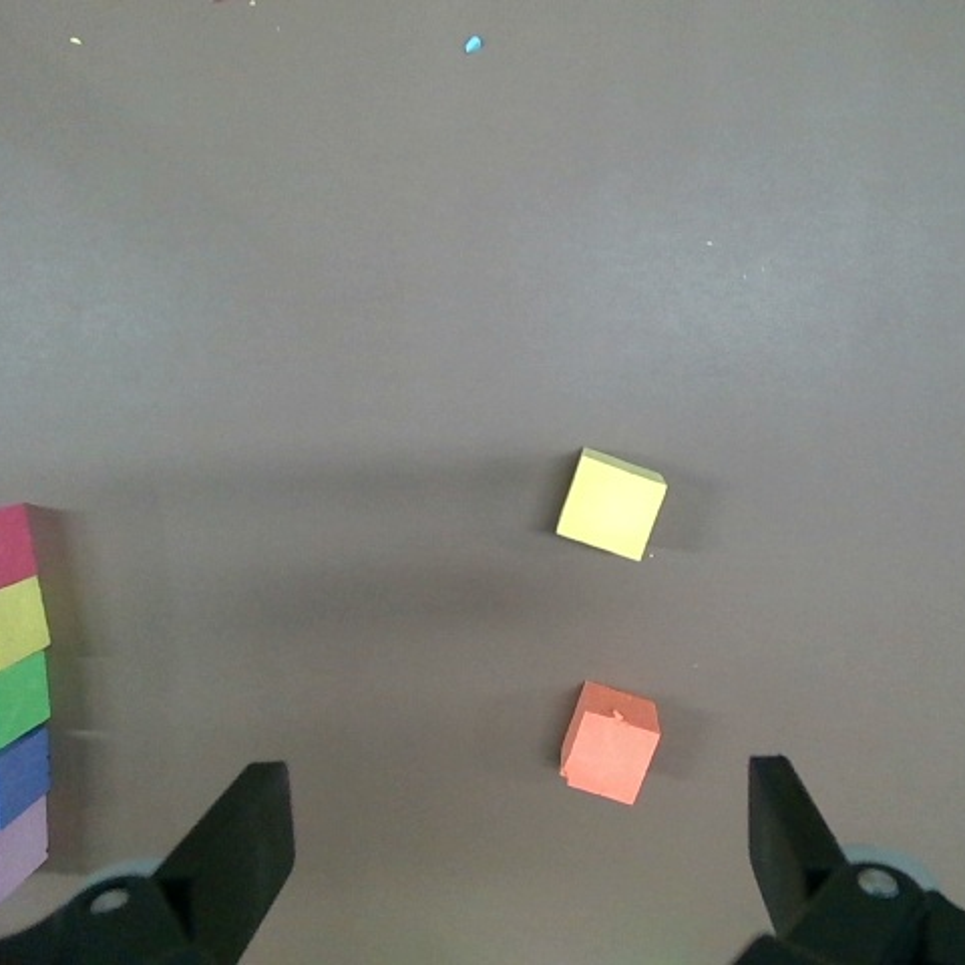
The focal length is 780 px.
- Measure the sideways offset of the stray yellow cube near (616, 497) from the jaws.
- 4.4 centimeters right.
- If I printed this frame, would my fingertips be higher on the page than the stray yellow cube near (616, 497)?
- No.
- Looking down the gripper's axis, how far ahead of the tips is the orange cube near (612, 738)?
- 39.0 centimeters.
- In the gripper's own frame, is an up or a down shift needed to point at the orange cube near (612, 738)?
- Down.
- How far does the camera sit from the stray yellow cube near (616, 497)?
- 54.3 centimeters.
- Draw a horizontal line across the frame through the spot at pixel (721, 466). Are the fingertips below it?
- Yes.
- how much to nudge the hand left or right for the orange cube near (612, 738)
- 4.3 centimeters right.
